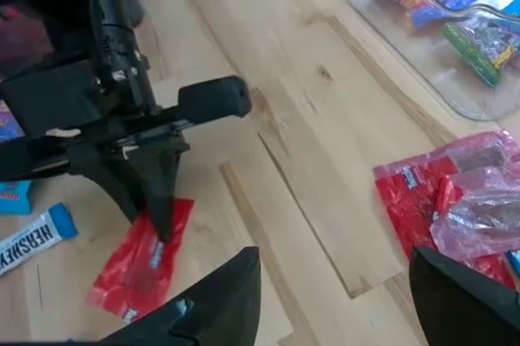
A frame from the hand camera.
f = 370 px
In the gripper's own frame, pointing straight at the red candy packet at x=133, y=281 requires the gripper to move down.
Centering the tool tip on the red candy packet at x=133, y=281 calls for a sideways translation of 5.5 in left.
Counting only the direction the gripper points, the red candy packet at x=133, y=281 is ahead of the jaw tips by 5.4 in.
